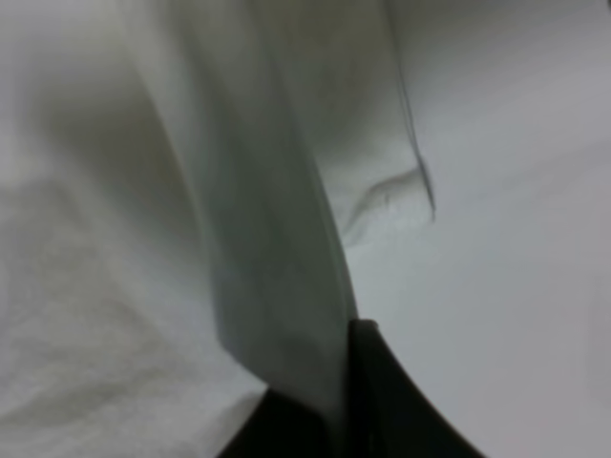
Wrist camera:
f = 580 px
Prompt: I'd like the distance from the camera to the spot at pixel (481, 305). [millimetres] Number only.
Response: 228

Prompt: Looking at this photo, what's the depth of the spot at pixel (405, 338) (millimetres)? Number only.
Response: 236

Prompt: Given the spot at pixel (387, 441) and the spot at pixel (493, 344), return the one closer to the camera.
Response: spot at pixel (387, 441)

